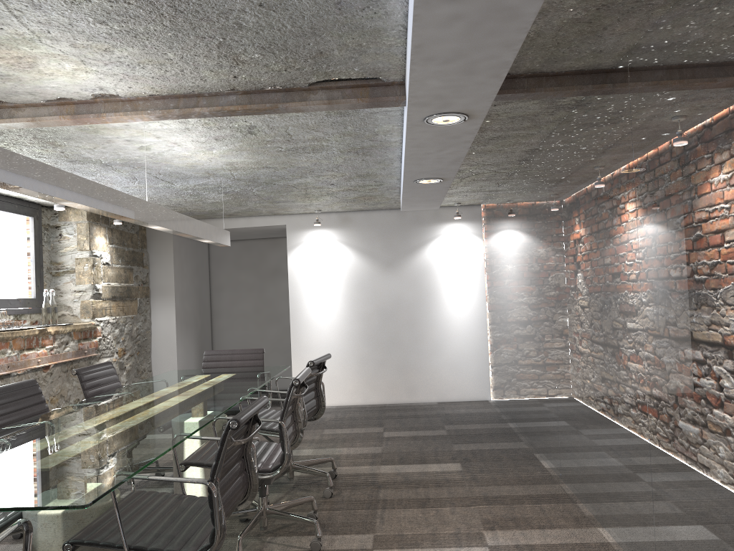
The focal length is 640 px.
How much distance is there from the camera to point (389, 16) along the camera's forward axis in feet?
7.05

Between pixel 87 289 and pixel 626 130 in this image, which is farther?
pixel 87 289

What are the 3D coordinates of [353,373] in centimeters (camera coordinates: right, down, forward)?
(-15, 108, 703)

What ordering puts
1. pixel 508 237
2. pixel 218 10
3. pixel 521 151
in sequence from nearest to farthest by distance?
pixel 218 10 → pixel 521 151 → pixel 508 237

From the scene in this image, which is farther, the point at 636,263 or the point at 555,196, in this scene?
the point at 555,196

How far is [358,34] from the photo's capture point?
2285mm

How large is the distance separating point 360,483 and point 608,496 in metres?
1.61

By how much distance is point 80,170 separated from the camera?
4346 millimetres

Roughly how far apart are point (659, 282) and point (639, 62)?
2.80 ft

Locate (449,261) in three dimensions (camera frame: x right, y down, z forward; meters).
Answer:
(0.91, -0.15, 7.02)

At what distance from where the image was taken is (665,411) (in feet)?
7.77

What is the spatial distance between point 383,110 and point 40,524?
2.34 meters

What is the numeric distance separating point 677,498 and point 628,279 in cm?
88

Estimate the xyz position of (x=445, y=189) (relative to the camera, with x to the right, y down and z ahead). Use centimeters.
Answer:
(61, -68, 498)

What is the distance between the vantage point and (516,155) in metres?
4.49

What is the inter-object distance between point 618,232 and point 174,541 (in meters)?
2.14

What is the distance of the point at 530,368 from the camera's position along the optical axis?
4.77 meters

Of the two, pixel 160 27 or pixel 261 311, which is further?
pixel 261 311

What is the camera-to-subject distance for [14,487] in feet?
5.99

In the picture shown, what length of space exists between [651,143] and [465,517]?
2.13 m

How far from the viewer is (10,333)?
4.50 meters

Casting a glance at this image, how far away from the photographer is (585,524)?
324 centimetres

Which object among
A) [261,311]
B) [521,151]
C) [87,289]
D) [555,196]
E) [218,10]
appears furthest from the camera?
[261,311]
